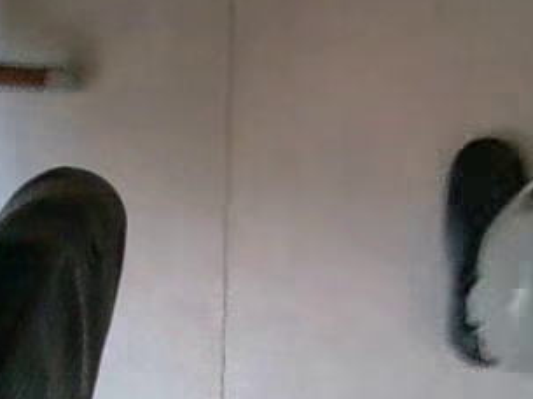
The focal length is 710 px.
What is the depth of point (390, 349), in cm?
65.8
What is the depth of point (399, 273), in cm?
65.0
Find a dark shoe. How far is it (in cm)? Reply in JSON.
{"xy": [488, 177], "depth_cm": 61.0}
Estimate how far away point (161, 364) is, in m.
0.697
